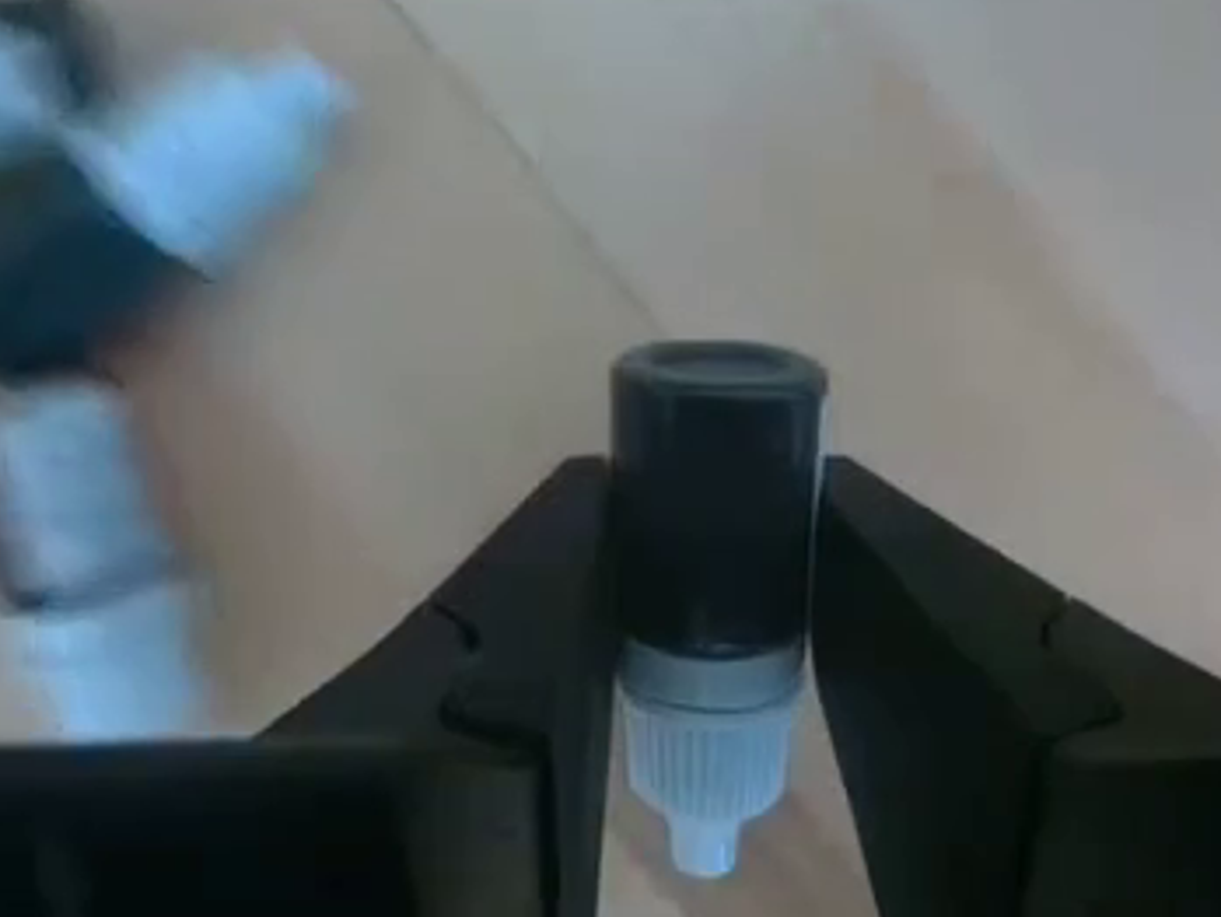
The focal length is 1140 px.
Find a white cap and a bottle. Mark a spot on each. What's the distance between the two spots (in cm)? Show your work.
White cap: at (201, 162), depth ≈ 11.9 cm
Bottle: at (715, 400), depth ≈ 9.3 cm
Gap across the image ≈ 5.6 cm
Depth gap = 11.9 - 9.3 = 2.6 cm
Distance = √(gap across the image² + depth gap²) = √(5.6² + 2.6²) = 6.2 cm
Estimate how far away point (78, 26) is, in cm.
12.0
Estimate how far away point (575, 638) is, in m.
0.07
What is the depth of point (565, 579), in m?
0.08
